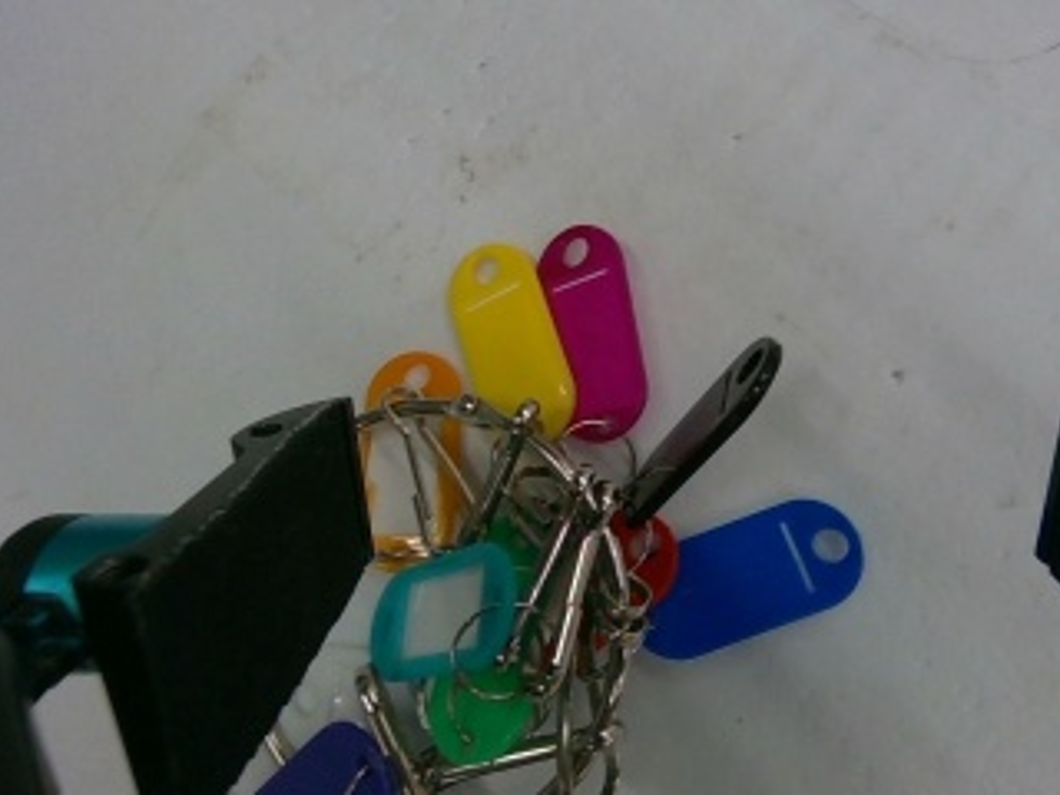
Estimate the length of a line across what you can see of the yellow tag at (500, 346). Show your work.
Physical size ≈ 2.1 cm
Endpoints: (467, 358), (555, 329)
Size in the image = √((555 - 467)² + (358 - 329)²) = 93 px
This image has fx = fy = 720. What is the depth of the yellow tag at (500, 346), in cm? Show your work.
Distance from the camera = focal length · physical size / size in the image = 720 · 2.1 / 93 = 16.3 cm
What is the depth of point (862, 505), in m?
0.15
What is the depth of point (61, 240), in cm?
18.3
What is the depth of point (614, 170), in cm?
16.7
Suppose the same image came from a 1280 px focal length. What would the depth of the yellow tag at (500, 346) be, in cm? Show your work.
Distance from the camera = focal length · physical size / size in the image = 1280 · 2.1 / 93 = 28.9 cm
